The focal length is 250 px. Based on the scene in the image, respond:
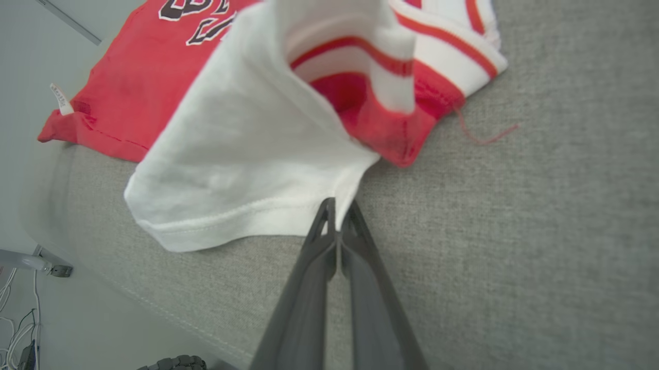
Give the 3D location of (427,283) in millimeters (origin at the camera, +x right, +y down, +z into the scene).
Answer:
(32, 33, 83)

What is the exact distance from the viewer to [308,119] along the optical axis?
0.082 metres

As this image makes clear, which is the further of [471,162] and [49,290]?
[49,290]

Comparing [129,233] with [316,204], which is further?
[129,233]

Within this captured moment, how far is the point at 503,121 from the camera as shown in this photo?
8.1 cm

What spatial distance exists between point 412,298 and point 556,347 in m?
0.039

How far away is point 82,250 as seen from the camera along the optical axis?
9.06 inches

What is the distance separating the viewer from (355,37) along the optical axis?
62mm

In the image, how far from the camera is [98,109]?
23.6 centimetres

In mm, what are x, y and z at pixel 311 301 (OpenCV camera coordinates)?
(-4, 29, 63)

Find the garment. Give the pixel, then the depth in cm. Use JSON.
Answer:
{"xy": [231, 154], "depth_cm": 9.4}

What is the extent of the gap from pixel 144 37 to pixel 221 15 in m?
0.113

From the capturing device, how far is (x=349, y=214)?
3.72 inches

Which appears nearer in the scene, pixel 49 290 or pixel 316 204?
pixel 316 204

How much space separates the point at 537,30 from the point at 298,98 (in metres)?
0.083

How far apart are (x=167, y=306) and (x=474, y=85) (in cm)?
20.0

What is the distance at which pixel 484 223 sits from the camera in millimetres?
78

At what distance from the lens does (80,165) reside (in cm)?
25.3
